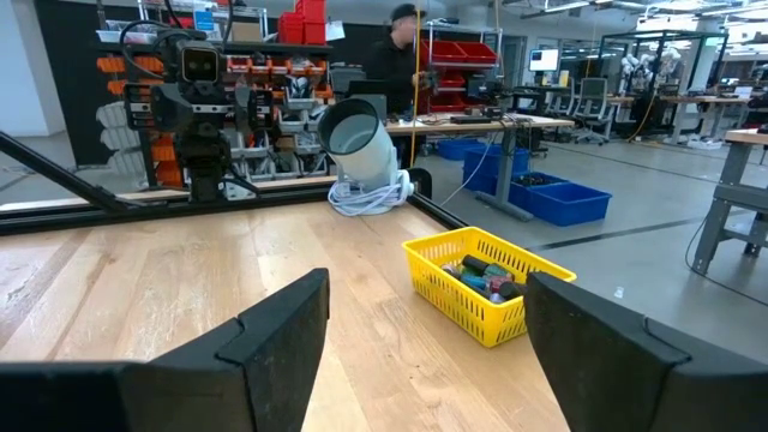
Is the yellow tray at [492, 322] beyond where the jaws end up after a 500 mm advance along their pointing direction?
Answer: No
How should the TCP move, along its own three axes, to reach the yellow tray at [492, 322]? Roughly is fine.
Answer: Right: 8 cm, down: 15 cm and forward: 19 cm
